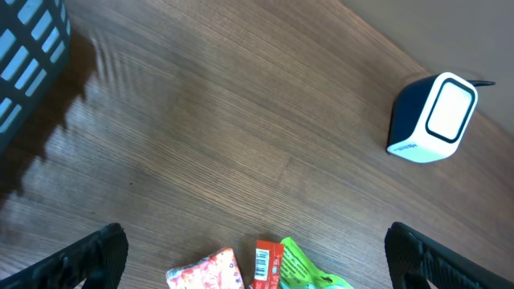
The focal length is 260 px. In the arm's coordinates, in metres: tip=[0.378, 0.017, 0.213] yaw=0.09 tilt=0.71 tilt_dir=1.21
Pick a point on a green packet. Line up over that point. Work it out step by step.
Green packet: pixel (302, 276)
Where the gripper would land: (188, 204)
Gap right in the picture: about 0.139 m
Gap up in the picture: about -0.089 m
Picture right, in the arm's axes = (cos(yaw), sin(yaw)) = (cos(0.09), sin(0.09)) = (0.996, 0.090)
Picture up, in the arm's axes = (-sin(yaw), cos(yaw)) = (-0.090, 0.996)
Move = gap right * picture right + gap up * picture up = 0.139 * (0.996, 0.090) + (-0.089) * (-0.090, 0.996) = (0.146, -0.076) m
New position = tip + move = (0.378, 0.017) + (0.146, -0.076) = (0.524, -0.059) m
Length of the move = sqrt(0.146^2 + (-0.076)^2) = 0.165 m
Lined up before moving (within 0.02 m)? 0.165 >= 0.02, so no
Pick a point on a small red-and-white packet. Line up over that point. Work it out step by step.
Small red-and-white packet: pixel (270, 250)
Where the gripper would land: (188, 204)
Gap right in the picture: about 0.095 m
Gap up in the picture: about -0.054 m
Picture right, in the arm's axes = (cos(yaw), sin(yaw)) = (cos(0.09), sin(0.09)) = (0.996, 0.090)
Picture up, in the arm's axes = (-sin(yaw), cos(yaw)) = (-0.090, 0.996)
Move = gap right * picture right + gap up * picture up = 0.095 * (0.996, 0.090) + (-0.054) * (-0.090, 0.996) = (0.099, -0.045) m
New position = tip + move = (0.378, 0.017) + (0.099, -0.045) = (0.477, -0.028) m
Length of the move = sqrt(0.099^2 + (-0.045)^2) = 0.109 m
Lined up before moving (within 0.02 m)? 0.109 >= 0.02, so no
